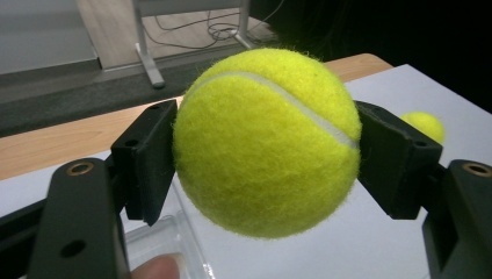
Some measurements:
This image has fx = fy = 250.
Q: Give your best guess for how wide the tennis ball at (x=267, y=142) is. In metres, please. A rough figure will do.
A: ~0.07 m
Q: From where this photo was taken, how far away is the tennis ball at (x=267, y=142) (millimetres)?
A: ~78 mm
